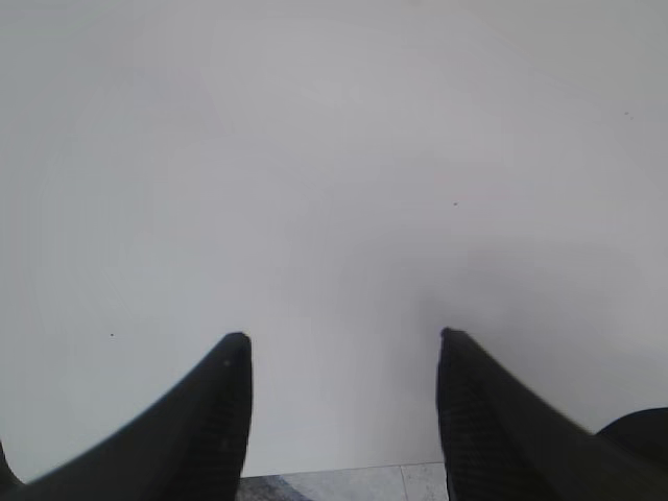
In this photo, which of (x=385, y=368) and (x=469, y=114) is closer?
(x=469, y=114)

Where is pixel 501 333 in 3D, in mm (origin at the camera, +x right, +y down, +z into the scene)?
(103, 61, 316)

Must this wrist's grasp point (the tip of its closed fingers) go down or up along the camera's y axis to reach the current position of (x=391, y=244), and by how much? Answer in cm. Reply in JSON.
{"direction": "up", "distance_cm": 2.5}

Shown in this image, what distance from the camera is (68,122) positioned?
342 millimetres

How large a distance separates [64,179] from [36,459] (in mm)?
209

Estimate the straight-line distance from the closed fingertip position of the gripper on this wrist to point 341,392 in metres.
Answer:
0.228

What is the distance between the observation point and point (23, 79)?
0.343 metres

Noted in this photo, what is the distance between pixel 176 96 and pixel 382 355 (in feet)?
0.692

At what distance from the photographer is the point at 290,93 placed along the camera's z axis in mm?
316

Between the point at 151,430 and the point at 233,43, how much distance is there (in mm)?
283

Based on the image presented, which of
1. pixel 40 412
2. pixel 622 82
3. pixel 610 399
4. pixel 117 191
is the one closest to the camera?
pixel 622 82

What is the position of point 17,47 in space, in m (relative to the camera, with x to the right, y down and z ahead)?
(-0.208, -0.123, 0.340)

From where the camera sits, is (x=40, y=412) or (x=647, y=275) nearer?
(x=647, y=275)

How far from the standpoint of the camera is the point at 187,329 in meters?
0.348

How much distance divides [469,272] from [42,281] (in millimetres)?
290

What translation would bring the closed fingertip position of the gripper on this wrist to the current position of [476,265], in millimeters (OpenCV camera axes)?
(84, -12, 192)

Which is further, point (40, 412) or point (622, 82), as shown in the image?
point (40, 412)

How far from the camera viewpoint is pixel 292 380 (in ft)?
1.118

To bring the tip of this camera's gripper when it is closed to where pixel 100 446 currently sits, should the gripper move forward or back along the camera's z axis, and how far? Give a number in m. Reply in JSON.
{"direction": "back", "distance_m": 0.046}

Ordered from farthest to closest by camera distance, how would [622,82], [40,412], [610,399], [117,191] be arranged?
[40,412] > [117,191] > [610,399] > [622,82]

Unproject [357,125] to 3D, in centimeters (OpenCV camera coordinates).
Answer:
(1.4, -6.6, 31.3)

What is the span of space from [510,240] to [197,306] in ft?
0.674

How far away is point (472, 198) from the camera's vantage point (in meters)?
0.308

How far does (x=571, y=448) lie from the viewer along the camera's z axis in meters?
0.073

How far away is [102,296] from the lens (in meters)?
0.355

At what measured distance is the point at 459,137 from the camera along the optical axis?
0.998 feet

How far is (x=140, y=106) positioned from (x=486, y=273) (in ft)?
0.797
